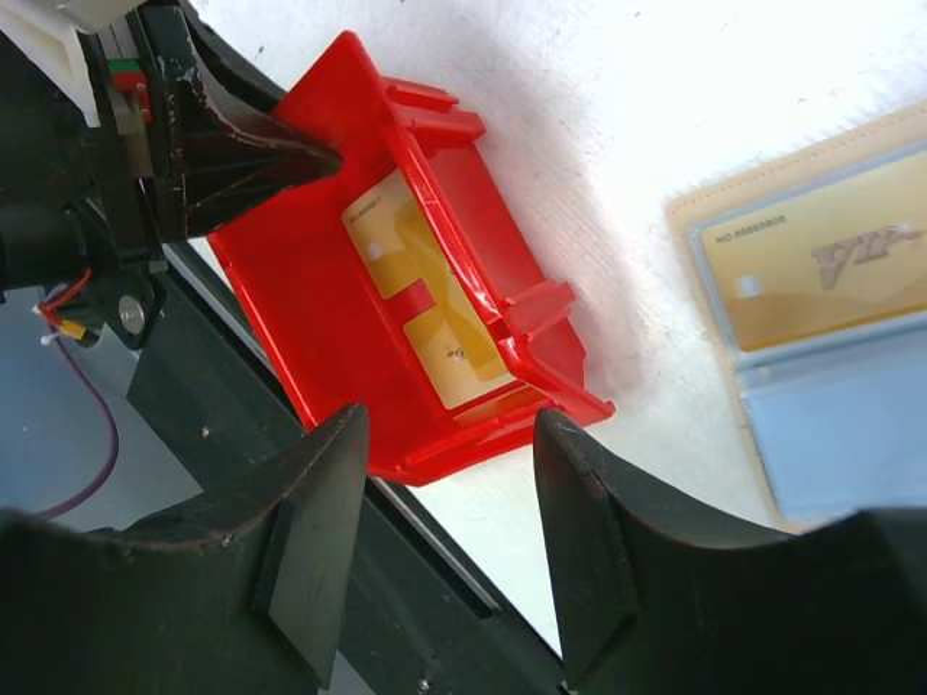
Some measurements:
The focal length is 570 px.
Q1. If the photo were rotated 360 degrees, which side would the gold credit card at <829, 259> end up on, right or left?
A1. right

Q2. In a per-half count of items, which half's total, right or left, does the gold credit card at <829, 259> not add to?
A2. left

